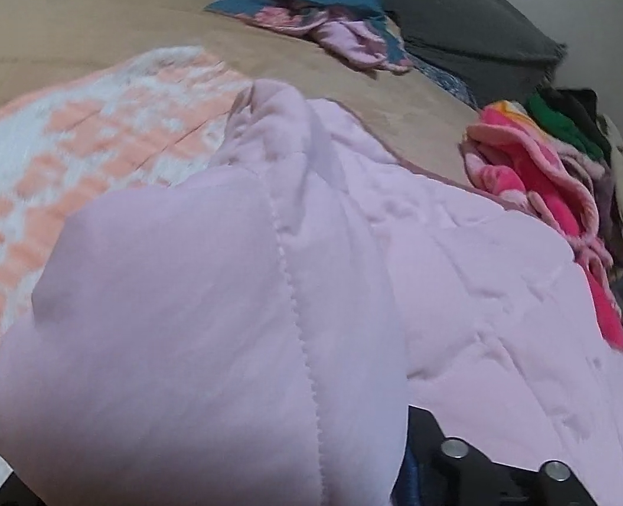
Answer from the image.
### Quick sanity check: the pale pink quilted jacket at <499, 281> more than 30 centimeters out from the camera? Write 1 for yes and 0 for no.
0

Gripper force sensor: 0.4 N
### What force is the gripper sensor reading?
0.4 N

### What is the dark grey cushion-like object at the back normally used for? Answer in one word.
Resting

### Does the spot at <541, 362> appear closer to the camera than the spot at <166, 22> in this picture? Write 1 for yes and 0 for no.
1

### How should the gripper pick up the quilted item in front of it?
Pinch a fold of the fabric firmly and lift slowly so it doesn't slip or snag.

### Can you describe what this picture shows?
A gripper is close to a pale pink quilted item on a beige surface, with a peach and white patterned cloth and piles of colourful fabric around it.

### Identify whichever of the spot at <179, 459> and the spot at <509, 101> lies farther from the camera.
spot at <509, 101>

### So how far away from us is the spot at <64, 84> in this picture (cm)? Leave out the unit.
27.2

